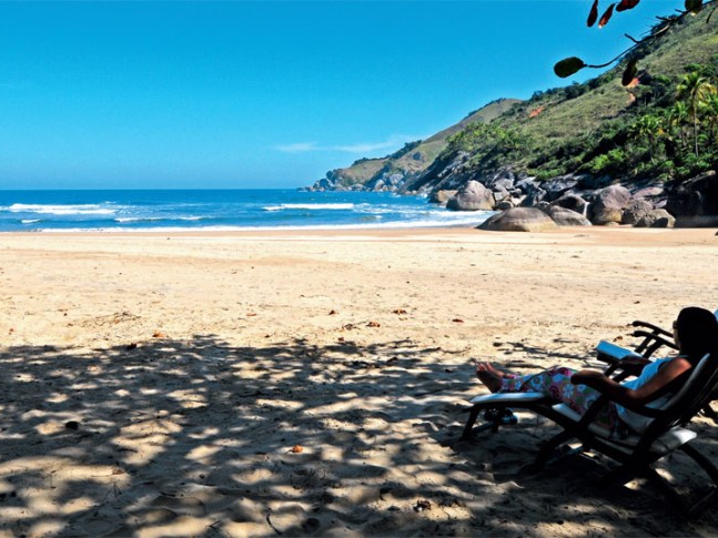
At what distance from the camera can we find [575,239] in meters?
27.2

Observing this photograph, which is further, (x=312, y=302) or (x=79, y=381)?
(x=312, y=302)

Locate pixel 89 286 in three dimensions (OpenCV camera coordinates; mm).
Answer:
(-4755, 313, 11164)

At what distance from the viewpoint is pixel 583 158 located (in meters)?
67.5

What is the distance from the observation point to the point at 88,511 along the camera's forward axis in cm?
332

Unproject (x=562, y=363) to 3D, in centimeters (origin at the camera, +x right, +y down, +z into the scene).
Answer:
(208, 97, 661)

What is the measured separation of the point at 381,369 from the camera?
247 inches

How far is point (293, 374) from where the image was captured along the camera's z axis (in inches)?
238

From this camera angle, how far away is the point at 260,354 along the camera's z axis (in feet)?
22.2

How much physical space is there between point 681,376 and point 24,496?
364 cm

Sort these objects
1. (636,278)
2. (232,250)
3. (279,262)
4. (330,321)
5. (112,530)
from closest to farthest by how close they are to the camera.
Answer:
(112,530) → (330,321) → (636,278) → (279,262) → (232,250)

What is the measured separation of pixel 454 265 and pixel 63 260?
31.2 ft

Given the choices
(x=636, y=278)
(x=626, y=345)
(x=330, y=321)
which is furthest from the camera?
(x=636, y=278)

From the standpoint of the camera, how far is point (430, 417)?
4908mm

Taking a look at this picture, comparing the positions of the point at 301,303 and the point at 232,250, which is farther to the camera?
the point at 232,250

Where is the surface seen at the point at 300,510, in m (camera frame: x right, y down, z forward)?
(-0.31, 1.29, 3.41)

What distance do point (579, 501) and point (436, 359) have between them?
3142 millimetres

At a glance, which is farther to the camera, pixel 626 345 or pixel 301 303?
pixel 301 303

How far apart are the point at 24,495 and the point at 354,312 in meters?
6.16

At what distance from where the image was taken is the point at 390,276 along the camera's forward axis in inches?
525

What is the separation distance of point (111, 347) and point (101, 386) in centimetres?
149

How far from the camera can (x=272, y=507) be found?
3428 millimetres

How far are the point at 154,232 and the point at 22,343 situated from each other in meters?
28.9
